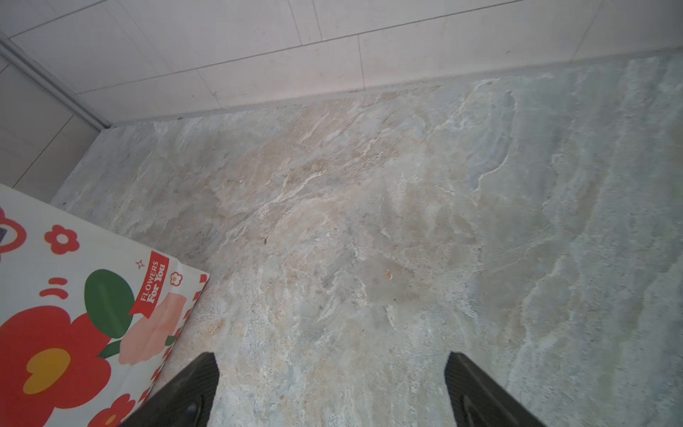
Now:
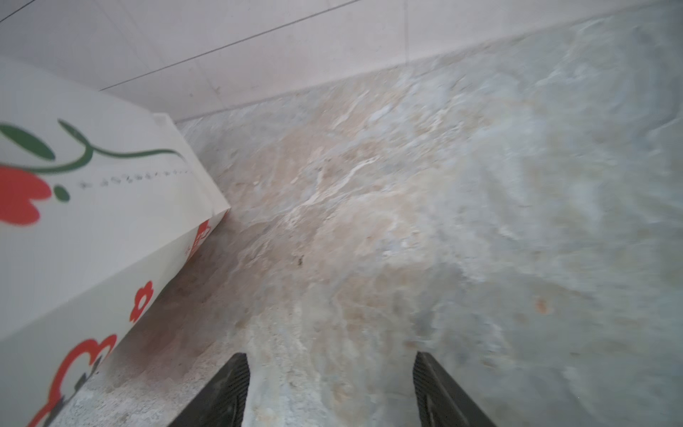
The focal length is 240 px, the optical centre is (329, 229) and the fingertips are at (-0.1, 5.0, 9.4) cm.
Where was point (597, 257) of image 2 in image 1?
[423, 250]
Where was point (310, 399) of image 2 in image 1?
[262, 318]
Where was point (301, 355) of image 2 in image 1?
[260, 296]
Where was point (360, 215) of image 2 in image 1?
[306, 213]
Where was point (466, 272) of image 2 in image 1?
[357, 254]
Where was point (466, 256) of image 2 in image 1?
[359, 245]
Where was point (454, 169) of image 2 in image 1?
[368, 187]
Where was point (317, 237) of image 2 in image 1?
[277, 226]
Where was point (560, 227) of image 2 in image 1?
[412, 231]
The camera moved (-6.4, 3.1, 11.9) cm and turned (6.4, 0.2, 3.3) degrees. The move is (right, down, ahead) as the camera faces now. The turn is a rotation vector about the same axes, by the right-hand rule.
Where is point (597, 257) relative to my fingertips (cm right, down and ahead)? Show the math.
Match in image 1: (423, 250)
Lens distortion: small
Corrected for the turn = (423, 250) rotated by (-6.4, -0.2, -3.3) degrees = (425, 272)
Shift in x = 425 − 597 = -172 px
Pixels from centre = 425 − 329 = 96 px
Depth = (focal length × move right − pixels from centre × move ahead) / shift = (240 × (-6.4) − 96 × 11.9) / (-172) = (-1536 − 1142.4) / (-172) = -2678.4 / (-172) = 15.6 cm
Right of the camera ≈ 17.5 cm
Down from the camera ≈ 1.6 cm
Offset = (right, down, depth) − fingertips = (17.5, 1.6, 15.6) − (-0.1, 5.0, 9.4) = (17.6, -3.4, 6.2) cm
Between the fingers? no
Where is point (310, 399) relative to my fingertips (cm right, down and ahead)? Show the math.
Match in image 1: (262, 318)
Lens distortion: small
Corrected for the turn = (262, 318) rotated by (-6.4, -0.2, -3.3) degrees = (264, 354)
Shift in x = 264 − 310 = -46 px
Pixels from centre = 264 − 329 = -65 px
Depth = (focal length × move right − pixels from centre × move ahead) / shift = (240 × (-6.4) − (-65) × 11.9) / (-46) = (-1536 − (-773.5)) / (-46) = -762.5 / (-46) = 16.6 cm
Right of the camera ≈ -1.3 cm
Down from the camera ≈ 10.9 cm
Offset = (right, down, depth) − fingertips = (-1.3, 10.9, 16.6) − (-0.1, 5.0, 9.4) = (-1.2, 5.9, 7.2) cm
Between the fingers? no
